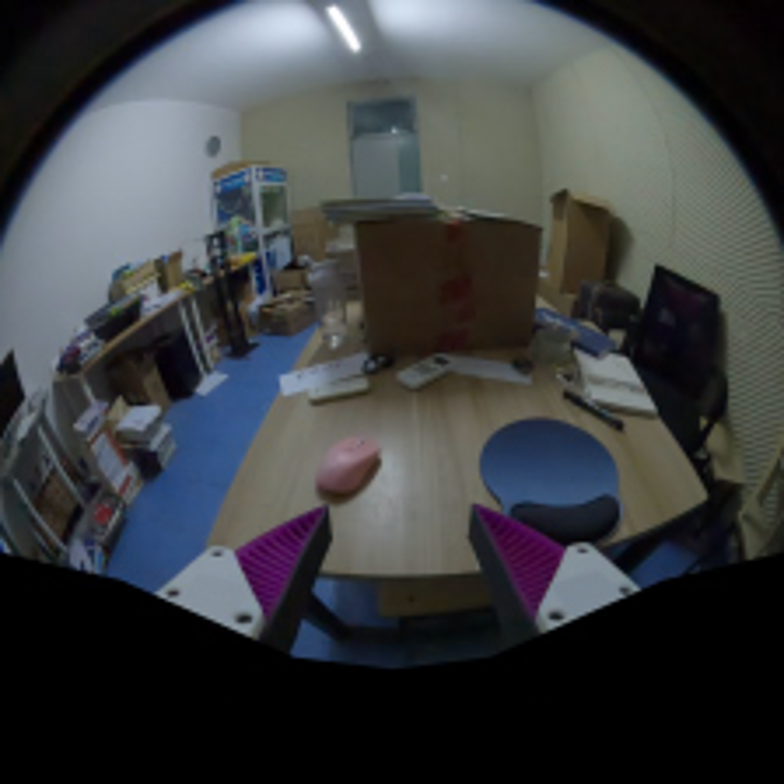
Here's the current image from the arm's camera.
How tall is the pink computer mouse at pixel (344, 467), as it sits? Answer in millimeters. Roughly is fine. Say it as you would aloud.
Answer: thirty-five millimetres
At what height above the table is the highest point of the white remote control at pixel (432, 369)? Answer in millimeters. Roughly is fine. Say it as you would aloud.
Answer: eighteen millimetres
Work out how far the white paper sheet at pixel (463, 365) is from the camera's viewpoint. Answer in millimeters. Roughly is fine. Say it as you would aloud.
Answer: six hundred sixty-one millimetres
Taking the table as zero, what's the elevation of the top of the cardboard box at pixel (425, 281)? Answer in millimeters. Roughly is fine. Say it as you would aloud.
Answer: two hundred ninety-five millimetres
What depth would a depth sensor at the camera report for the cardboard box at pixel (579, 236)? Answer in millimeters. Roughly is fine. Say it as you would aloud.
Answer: one thousand seven hundred sixteen millimetres
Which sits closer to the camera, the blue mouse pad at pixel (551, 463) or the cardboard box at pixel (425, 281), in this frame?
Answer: the blue mouse pad
